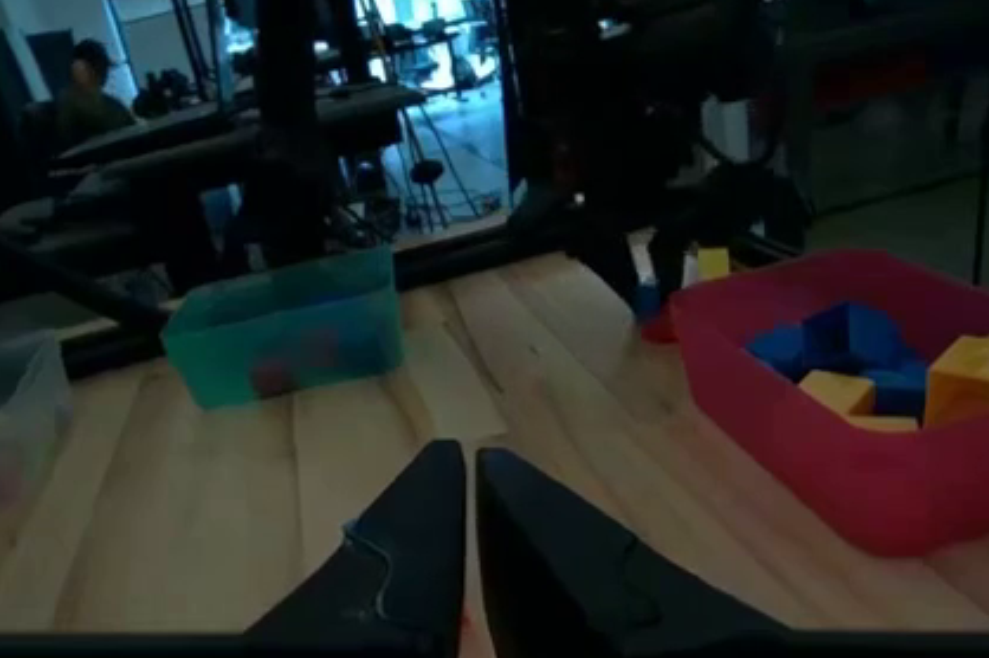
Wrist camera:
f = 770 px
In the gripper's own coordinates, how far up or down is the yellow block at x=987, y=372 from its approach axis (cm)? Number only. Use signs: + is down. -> 6.5
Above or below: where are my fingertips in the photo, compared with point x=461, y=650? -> above
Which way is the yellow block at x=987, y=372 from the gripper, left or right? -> right
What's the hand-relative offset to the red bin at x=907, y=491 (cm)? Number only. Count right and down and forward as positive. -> [18.6, 10.3, 16.3]
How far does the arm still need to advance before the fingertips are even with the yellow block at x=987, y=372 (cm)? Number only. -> 19.3
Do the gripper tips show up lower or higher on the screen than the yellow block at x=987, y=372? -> lower
